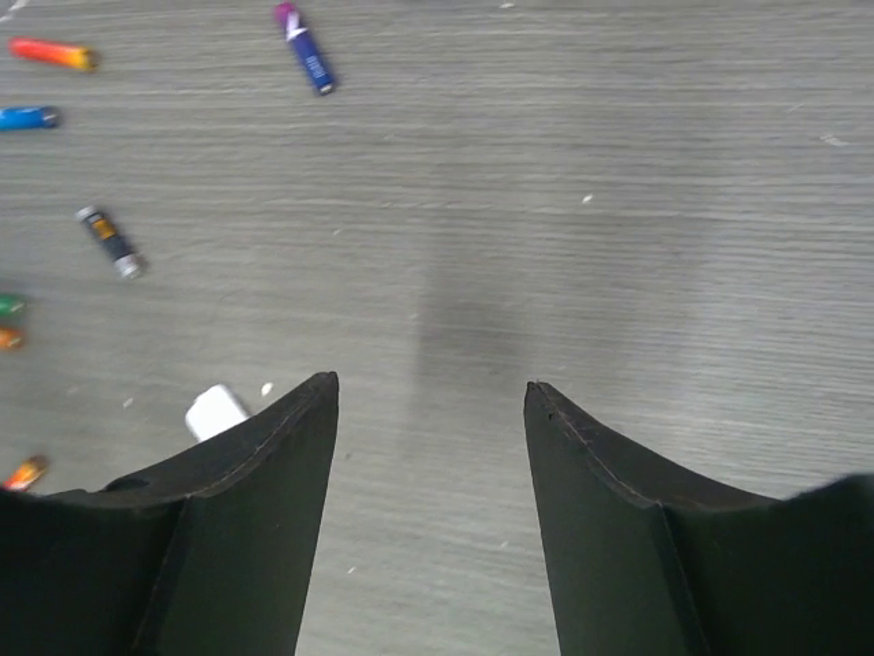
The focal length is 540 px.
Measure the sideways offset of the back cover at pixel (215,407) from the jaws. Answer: left: 10.8 centimeters
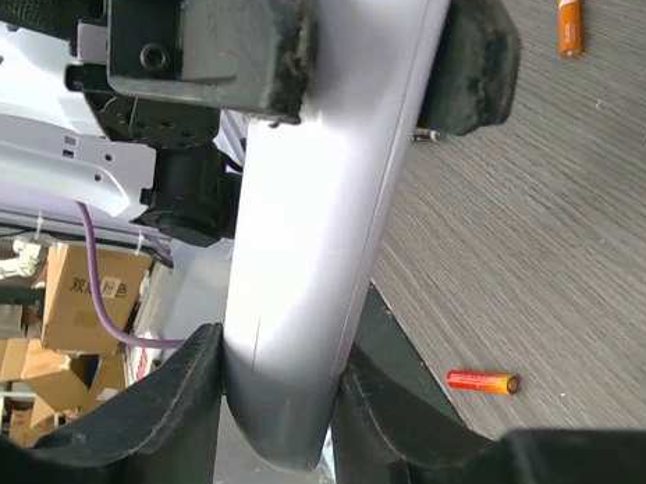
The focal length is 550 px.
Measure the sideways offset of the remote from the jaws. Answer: right: 0.8 centimeters
